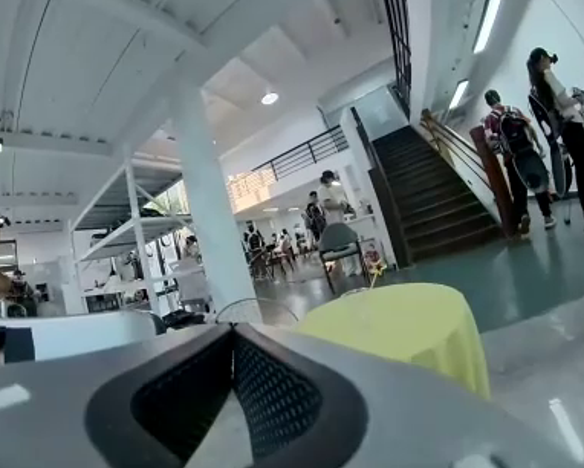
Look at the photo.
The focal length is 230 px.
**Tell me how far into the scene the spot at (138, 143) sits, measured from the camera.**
approx. 2.17 meters

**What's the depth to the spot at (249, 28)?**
approx. 1.34 meters

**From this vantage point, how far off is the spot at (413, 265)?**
approx. 2.85 meters

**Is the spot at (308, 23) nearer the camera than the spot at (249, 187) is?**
yes

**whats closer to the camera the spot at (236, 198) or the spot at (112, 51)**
the spot at (112, 51)

